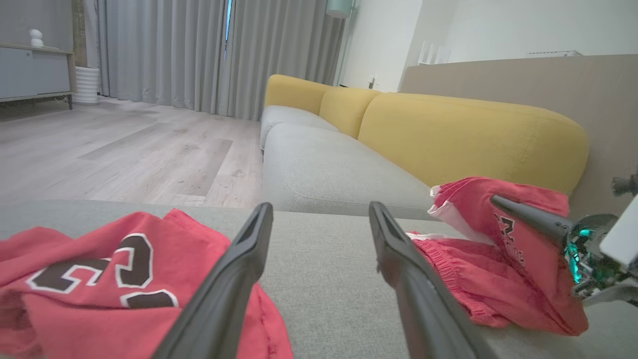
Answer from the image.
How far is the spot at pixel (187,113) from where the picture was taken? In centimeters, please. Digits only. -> 290.5
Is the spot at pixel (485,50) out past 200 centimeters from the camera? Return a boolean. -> False
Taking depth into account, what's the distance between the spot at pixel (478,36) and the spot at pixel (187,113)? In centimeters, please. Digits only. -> 295.4
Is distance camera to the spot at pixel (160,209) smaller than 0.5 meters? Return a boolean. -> True
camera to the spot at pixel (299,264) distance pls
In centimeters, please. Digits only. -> 28.9
